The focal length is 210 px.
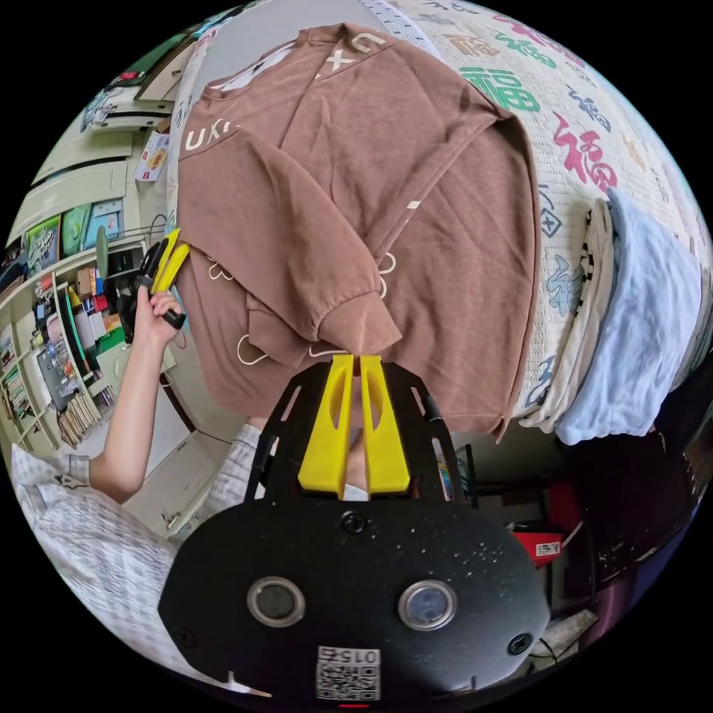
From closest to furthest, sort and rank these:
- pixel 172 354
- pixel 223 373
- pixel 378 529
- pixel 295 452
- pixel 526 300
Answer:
1. pixel 378 529
2. pixel 295 452
3. pixel 526 300
4. pixel 223 373
5. pixel 172 354

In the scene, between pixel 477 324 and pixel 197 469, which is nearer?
pixel 477 324

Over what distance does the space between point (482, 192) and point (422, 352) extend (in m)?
0.201

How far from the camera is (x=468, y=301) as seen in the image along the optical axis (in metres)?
0.217

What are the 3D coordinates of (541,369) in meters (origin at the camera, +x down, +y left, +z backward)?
(0.010, -0.263, -0.230)

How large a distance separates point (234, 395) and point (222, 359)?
106 millimetres

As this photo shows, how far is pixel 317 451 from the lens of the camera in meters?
0.069

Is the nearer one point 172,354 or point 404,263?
point 404,263

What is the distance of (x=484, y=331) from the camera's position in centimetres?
23.3

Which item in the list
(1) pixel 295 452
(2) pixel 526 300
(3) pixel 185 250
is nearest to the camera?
(1) pixel 295 452

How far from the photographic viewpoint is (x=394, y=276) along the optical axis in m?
0.230

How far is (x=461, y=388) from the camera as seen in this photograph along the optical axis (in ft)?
0.876

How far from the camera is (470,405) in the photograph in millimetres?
276

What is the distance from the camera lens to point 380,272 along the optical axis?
0.762ft

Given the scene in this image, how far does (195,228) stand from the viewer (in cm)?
24.8

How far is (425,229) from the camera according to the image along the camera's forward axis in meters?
0.194

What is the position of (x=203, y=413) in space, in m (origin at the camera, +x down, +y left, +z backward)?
(0.531, 1.612, -1.791)

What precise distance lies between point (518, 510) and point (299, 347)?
1599mm

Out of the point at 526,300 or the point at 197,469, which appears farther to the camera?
the point at 197,469

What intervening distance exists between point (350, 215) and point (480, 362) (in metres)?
0.244

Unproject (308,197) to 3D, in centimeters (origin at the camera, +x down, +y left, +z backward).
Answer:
(-18.0, 5.4, -18.4)

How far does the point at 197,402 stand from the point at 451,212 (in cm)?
237.0

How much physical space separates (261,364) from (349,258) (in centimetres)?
24.7
